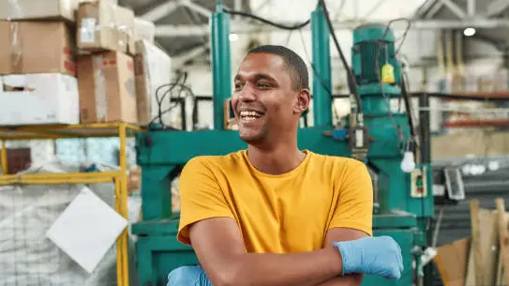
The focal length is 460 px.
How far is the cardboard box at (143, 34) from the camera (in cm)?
278.7
